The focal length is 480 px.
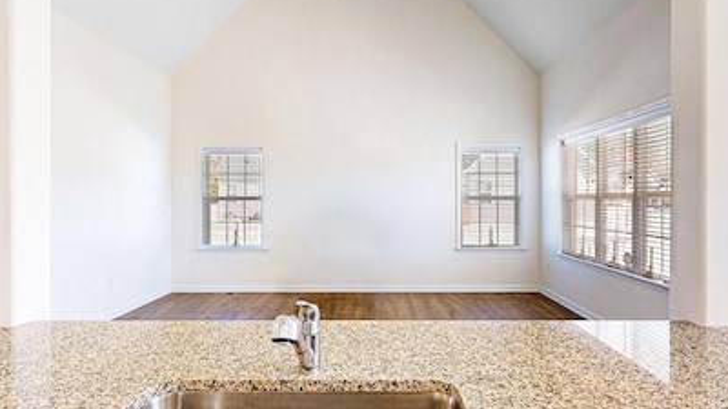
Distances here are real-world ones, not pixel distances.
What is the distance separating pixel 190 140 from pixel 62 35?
86.3 inches

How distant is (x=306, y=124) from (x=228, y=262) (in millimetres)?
2020

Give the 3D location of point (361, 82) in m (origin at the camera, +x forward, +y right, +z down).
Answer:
(6.01, -0.03, -1.54)

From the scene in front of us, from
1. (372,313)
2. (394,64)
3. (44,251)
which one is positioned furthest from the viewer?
(394,64)

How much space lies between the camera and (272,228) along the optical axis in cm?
613

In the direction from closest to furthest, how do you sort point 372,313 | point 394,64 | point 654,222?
point 654,222
point 372,313
point 394,64

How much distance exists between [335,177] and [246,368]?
5076 mm

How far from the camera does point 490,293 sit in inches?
236

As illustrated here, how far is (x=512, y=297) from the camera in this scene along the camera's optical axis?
5.83 meters

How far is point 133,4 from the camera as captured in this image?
448 centimetres

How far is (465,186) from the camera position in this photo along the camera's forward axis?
19.9 feet

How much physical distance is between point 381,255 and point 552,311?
2108mm

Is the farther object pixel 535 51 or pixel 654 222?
pixel 535 51

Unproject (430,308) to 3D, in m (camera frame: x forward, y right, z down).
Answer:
(5.34, 0.75, 1.15)

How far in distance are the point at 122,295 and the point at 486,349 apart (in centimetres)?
479

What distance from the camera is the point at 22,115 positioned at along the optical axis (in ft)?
4.43

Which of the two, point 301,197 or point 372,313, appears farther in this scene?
point 301,197

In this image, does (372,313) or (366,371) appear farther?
(372,313)

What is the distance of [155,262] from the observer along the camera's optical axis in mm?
5742

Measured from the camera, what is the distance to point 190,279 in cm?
614

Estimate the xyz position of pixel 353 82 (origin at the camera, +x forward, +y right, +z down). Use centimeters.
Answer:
(602, -12, -154)

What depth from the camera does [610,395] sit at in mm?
877

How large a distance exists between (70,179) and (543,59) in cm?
501
